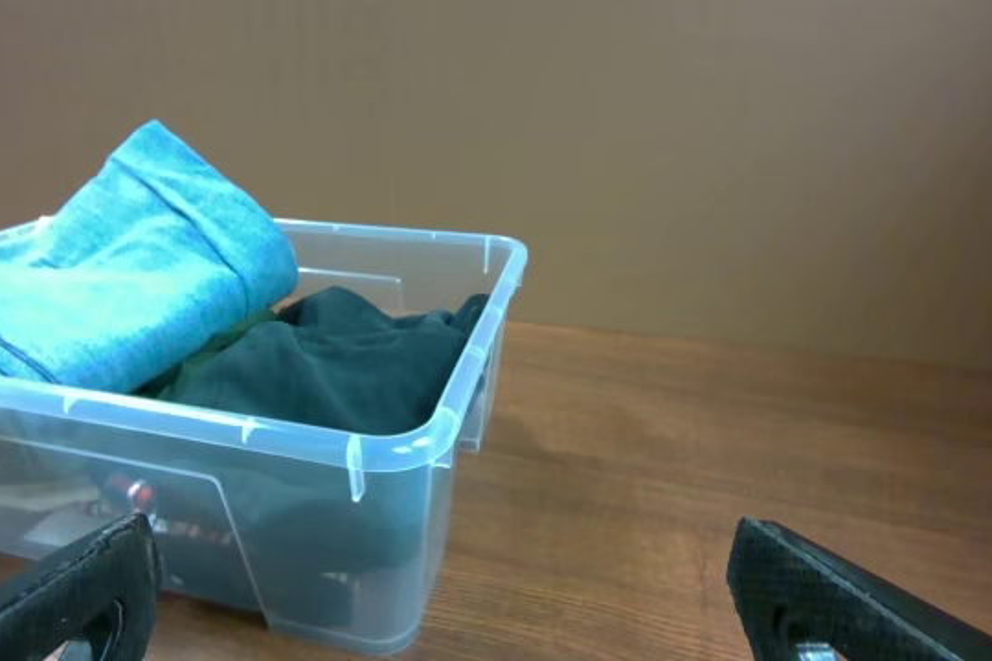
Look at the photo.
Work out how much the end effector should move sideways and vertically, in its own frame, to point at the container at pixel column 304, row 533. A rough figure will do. 7 centimetres to the left and 11 centimetres down
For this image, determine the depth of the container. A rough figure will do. about 25 centimetres
